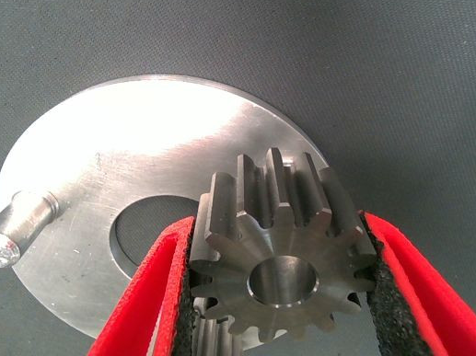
The gear at <282, 245> width, in cm? Answer in JSON. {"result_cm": 4}
If I'm looking through this camera, how far away is the gear at <282, 245>, in cm? Answer in JSON. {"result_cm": 7}
